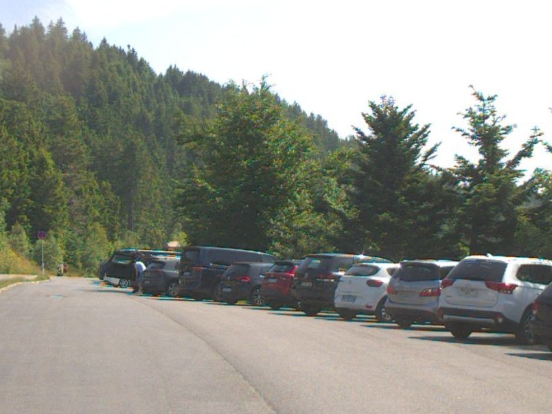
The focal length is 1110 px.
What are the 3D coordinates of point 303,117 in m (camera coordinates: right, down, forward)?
(1.27, -4.06, 52.81)

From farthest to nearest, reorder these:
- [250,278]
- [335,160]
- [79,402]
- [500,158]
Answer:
[335,160] > [500,158] > [250,278] > [79,402]

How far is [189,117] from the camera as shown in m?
60.7

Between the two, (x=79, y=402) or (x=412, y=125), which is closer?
(x=79, y=402)

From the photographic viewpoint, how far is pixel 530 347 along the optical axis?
20.5 metres

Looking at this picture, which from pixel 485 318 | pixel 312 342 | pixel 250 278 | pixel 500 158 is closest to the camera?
pixel 312 342

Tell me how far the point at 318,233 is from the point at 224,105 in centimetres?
793

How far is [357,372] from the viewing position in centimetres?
1435

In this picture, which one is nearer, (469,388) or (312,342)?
(469,388)

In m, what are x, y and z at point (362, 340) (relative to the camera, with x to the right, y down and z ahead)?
(1.59, 2.32, 20.33)

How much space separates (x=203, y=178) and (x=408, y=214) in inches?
716

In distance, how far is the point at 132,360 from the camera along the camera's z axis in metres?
14.8

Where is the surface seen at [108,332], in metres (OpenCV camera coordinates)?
(-3.03, 2.17, 19.90)

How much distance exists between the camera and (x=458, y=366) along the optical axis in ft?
51.5

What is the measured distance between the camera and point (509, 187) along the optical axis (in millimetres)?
41241

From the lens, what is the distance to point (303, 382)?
1290cm

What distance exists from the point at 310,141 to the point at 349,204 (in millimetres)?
3260

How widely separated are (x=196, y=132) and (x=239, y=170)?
870 cm

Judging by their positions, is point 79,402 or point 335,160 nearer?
point 79,402

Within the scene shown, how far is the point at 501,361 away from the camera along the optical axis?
16.9 metres

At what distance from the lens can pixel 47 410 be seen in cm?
1023

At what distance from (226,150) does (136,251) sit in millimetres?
7355

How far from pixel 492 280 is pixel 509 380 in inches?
317
